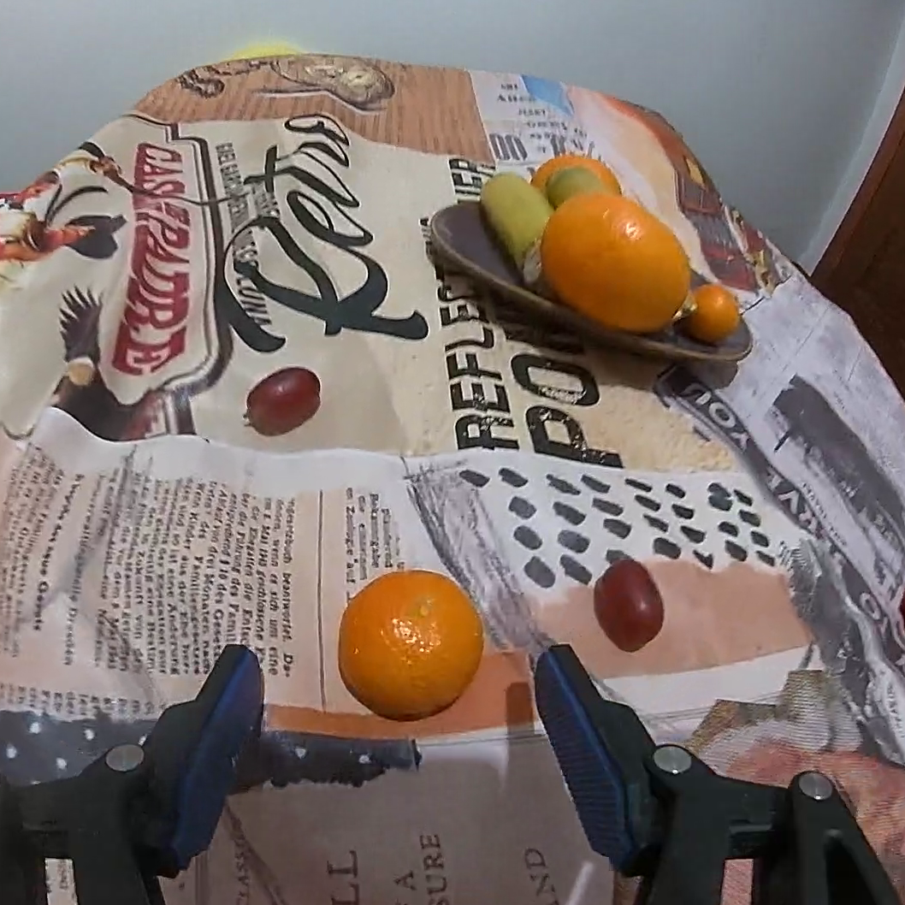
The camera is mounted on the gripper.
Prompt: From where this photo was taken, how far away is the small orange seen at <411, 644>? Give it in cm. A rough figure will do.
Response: 12

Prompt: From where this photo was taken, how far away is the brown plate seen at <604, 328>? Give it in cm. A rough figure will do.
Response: 20

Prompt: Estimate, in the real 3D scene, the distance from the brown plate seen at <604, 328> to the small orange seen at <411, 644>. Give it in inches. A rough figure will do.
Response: 6

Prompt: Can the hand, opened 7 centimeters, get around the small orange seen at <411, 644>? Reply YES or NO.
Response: YES.

